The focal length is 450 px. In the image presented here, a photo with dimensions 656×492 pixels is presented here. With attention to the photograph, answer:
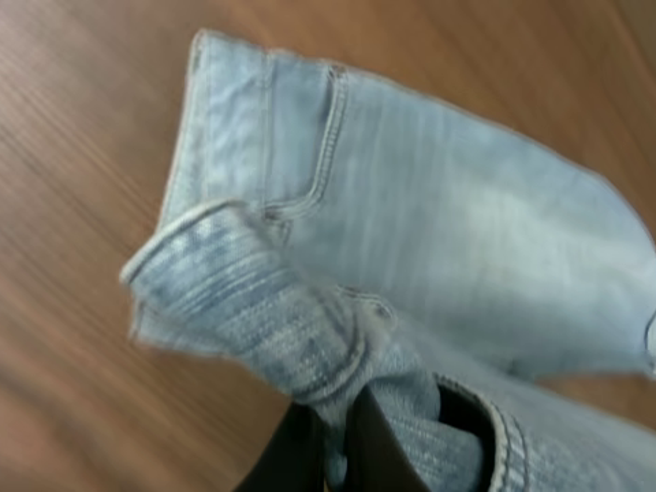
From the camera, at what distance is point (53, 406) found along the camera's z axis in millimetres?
235

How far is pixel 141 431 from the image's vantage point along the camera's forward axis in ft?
0.831

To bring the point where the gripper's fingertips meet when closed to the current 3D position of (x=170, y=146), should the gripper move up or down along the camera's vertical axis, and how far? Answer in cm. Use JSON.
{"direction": "up", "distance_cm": 9.3}

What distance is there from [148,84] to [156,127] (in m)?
0.026

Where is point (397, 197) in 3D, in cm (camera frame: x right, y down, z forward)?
(5.3, -3.7, 34.0)

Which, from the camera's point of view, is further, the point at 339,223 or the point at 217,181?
the point at 339,223

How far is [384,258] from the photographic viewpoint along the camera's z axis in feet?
1.096

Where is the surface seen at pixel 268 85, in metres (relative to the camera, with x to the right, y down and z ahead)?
(-0.039, -0.106, 0.293)

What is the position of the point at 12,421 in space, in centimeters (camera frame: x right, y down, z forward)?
(-16.0, 8.9, 22.7)

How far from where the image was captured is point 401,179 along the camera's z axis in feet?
1.123

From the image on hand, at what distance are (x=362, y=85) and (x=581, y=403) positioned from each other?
37.2 centimetres

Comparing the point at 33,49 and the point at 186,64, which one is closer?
the point at 33,49

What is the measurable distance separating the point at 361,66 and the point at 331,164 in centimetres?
8.0

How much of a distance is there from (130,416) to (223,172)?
0.152 metres

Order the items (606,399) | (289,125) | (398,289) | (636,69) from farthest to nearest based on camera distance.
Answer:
1. (636,69)
2. (606,399)
3. (398,289)
4. (289,125)

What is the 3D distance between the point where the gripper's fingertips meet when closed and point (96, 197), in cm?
20.8

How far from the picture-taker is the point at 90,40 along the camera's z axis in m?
0.248

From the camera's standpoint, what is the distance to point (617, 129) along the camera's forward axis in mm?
475

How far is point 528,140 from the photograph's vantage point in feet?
1.332

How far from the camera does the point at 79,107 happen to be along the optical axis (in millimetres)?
244

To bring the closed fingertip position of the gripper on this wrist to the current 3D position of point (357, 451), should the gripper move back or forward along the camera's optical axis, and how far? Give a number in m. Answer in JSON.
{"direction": "back", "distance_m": 0.030}

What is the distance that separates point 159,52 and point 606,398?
514 mm

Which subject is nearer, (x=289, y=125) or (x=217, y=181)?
(x=217, y=181)

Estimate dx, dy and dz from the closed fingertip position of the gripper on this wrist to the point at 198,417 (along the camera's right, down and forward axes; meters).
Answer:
(-0.079, 0.069, 0.173)

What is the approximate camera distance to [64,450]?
0.776 ft

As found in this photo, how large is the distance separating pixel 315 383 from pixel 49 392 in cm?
21.2

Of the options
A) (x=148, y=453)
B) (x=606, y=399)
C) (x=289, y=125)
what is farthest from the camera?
(x=606, y=399)
